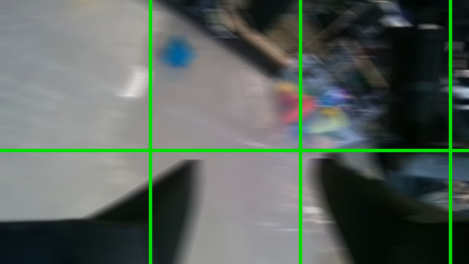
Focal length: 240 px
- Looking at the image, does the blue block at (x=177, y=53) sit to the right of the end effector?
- no
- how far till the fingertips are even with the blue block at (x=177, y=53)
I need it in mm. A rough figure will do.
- 258 millimeters
